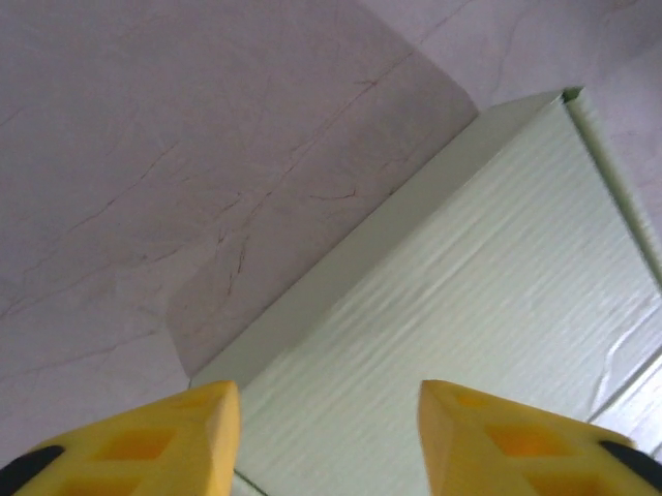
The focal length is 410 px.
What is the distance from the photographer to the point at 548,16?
15.6 centimetres

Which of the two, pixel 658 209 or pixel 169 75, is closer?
pixel 169 75

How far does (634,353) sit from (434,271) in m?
0.089

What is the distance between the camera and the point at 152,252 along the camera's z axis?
133 mm

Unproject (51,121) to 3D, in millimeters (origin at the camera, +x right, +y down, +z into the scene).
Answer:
(-81, -38, 119)

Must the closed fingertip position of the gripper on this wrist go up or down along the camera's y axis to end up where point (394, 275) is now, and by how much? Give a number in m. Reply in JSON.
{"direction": "up", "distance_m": 0.028}

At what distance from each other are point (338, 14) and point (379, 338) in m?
0.106

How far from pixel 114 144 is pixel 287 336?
0.079 metres

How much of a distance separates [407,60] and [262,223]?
7.8 centimetres

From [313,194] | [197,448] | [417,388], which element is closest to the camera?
[197,448]

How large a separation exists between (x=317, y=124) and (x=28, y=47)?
3.41 inches

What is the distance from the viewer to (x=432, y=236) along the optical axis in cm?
11.3

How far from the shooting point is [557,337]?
0.432 ft

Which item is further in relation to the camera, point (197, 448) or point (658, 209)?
point (658, 209)

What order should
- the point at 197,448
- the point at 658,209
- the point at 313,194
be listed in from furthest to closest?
the point at 658,209, the point at 313,194, the point at 197,448

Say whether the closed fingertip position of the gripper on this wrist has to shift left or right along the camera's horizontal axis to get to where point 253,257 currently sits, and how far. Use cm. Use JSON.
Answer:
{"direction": "left", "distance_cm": 2.6}

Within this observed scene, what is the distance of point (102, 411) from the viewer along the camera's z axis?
0.450 feet

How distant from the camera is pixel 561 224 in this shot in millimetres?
124

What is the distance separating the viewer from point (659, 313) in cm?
14.2

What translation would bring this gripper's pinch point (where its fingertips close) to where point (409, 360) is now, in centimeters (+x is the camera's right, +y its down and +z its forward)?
(2.4, -0.3, 2.5)

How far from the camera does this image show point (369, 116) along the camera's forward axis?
0.144 metres

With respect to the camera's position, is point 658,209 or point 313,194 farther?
point 658,209

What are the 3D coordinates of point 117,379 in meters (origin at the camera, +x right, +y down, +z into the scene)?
(-0.070, 0.044, 0.137)

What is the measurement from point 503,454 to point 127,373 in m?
0.122

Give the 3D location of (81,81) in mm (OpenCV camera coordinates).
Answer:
(-72, -50, 119)

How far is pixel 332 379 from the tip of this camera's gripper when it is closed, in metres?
0.019

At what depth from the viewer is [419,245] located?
11.2 centimetres
